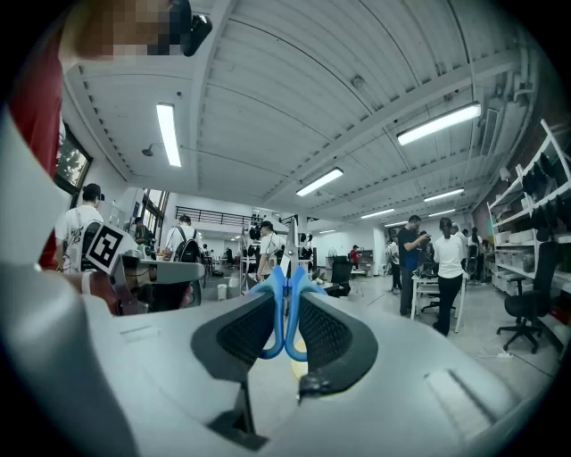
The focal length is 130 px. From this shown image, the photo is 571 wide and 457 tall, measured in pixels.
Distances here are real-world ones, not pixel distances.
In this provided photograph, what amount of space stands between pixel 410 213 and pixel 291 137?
511.6 centimetres

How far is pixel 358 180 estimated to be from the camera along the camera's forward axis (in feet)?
9.442

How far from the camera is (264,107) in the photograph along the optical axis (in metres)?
1.274

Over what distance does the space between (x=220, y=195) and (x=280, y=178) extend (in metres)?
1.778

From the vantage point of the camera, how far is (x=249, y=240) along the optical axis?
3.035 meters

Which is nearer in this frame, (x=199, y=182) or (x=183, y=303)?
(x=183, y=303)

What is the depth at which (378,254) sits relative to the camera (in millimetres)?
4489

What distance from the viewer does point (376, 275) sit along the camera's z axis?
4811 mm

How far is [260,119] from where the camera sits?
56.66 inches

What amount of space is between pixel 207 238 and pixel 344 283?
6.141m

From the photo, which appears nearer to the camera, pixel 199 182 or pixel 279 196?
pixel 199 182

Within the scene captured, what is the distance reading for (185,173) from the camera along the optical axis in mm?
2433

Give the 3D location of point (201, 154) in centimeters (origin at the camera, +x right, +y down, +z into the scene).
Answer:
(-154.4, -126.9, 197.2)

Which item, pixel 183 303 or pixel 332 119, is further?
pixel 332 119

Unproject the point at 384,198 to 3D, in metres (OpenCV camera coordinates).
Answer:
(3.005, -0.857, 3.610)

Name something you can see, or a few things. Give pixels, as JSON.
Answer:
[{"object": "scissors", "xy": [277, 299]}]

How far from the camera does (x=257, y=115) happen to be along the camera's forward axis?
1.383m

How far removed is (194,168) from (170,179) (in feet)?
4.093
